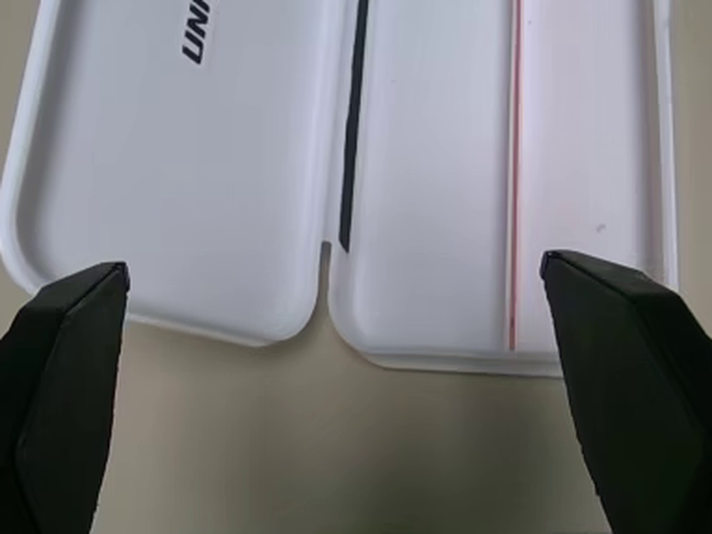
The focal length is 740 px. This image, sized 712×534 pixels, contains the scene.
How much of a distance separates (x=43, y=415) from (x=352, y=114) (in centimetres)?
15.6

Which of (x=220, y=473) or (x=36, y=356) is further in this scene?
(x=220, y=473)

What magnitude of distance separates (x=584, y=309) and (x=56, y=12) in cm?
13.3

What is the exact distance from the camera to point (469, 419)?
196 mm

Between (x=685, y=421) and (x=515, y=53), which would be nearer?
(x=685, y=421)

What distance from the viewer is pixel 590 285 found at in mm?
105

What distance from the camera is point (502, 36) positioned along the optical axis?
22.0 cm

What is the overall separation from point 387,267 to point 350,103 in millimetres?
52

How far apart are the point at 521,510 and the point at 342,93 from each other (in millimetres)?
126

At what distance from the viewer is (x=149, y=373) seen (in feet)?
0.738

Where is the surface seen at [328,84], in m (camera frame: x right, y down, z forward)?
(-0.009, -0.055, 0.222)

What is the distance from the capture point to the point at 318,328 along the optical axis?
0.213 m

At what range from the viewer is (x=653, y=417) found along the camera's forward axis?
8.8 cm

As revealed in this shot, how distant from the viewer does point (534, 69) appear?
215 millimetres

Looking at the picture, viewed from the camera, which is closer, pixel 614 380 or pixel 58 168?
pixel 614 380

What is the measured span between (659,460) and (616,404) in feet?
0.038

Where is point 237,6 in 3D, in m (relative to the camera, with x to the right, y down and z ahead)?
(-0.034, -0.075, 0.207)

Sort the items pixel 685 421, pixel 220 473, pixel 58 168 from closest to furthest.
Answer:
pixel 685 421 → pixel 58 168 → pixel 220 473

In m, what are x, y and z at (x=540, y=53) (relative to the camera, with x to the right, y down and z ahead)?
(0.052, -0.062, 0.216)

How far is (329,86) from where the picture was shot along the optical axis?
0.728ft

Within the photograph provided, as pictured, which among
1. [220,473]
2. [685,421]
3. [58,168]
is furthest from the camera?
[220,473]

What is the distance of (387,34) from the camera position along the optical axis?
0.228 meters
